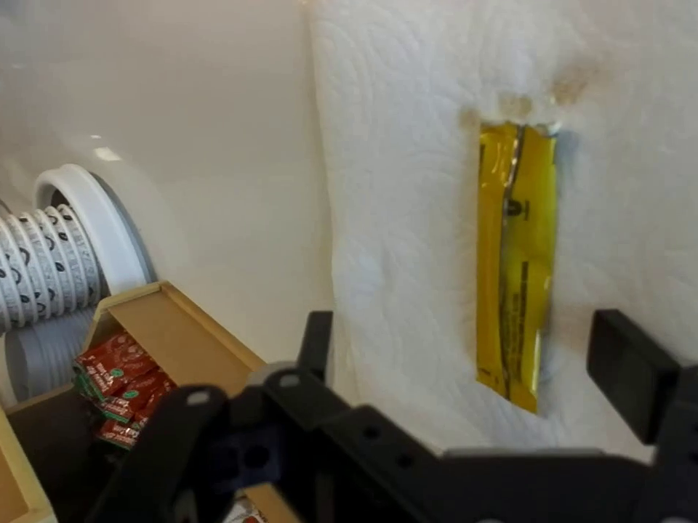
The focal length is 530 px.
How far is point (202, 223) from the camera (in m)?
0.34
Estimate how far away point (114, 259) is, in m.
0.43
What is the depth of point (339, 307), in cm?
25.3
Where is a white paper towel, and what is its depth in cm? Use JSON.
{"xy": [398, 218], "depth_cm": 20.9}
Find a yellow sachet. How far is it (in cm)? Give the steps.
Position in the image: (528, 254)
Opposite edges: (514, 404), (517, 125)
Size in the image = √((517 − 514)² + (404 − 125)²) = 279 px
Physical size ≈ 9.4 cm
Depth = focal length × physical size ÷ size in the image = 530 × 9.4 ÷ 279 = 17.9 cm
